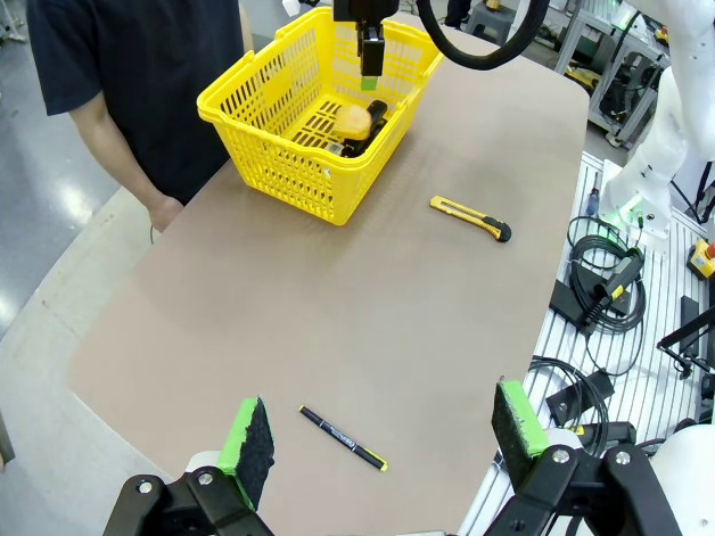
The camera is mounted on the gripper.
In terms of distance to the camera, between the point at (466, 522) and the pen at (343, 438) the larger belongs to the point at (466, 522).
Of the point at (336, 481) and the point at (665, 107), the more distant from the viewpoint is the point at (665, 107).
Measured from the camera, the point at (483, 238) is 26 in away.
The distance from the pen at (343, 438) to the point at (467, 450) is 6 in.
